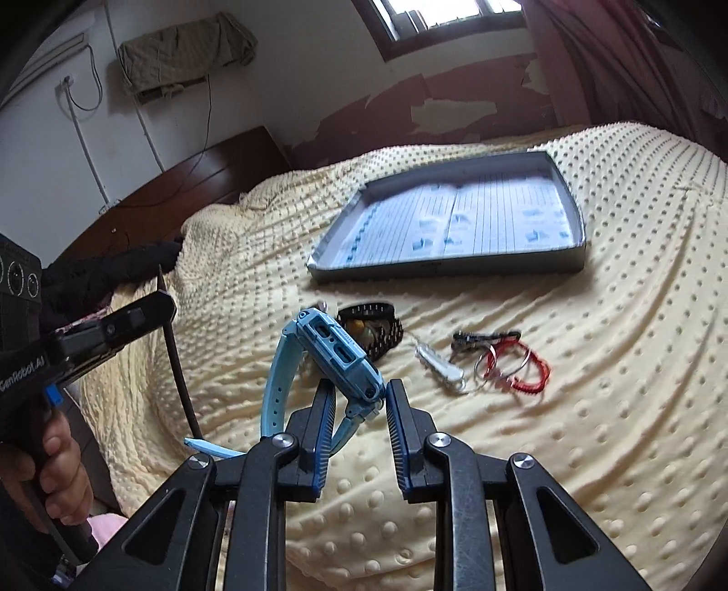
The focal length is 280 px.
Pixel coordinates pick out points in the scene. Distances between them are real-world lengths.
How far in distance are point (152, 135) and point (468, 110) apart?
150.3cm

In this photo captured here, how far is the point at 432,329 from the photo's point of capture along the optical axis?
0.805ft

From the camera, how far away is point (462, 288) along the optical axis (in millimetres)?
263

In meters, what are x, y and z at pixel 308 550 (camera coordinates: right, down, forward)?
(-0.036, 0.161, 0.140)

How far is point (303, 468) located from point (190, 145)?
5.348 ft

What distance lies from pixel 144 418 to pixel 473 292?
0.615 m

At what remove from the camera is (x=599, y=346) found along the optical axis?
14.2cm

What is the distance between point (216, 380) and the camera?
294 mm

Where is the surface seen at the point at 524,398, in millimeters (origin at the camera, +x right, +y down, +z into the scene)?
(104, 52, 149)

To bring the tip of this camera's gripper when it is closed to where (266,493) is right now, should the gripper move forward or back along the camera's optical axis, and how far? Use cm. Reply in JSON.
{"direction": "back", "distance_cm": 7.3}

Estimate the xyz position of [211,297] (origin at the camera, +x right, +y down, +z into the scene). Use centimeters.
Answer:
(-27.1, -3.5, 46.1)

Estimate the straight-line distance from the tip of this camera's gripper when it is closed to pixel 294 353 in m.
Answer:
0.038

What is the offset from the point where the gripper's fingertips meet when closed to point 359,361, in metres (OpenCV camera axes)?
(-0.001, -0.018, -0.017)

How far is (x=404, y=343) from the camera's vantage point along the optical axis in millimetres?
248

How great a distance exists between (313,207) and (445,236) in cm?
37.7

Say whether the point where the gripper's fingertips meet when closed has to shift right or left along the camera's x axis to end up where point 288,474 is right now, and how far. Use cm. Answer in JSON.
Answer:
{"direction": "left", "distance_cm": 2.1}

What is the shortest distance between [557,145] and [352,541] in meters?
0.577

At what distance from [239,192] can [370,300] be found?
1340 mm

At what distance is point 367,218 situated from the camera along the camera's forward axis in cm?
45.5

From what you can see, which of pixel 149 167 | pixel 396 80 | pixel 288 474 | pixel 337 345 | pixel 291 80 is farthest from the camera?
pixel 291 80

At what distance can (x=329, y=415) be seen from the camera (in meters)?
0.095

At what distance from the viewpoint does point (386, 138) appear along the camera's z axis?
3.692 ft

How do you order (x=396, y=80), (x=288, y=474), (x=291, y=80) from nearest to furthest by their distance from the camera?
(x=288, y=474) < (x=396, y=80) < (x=291, y=80)

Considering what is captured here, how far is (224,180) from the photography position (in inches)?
47.97

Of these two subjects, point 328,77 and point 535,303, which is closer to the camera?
point 535,303

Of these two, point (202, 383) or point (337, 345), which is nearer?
point (337, 345)

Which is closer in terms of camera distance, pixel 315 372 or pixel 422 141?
pixel 315 372
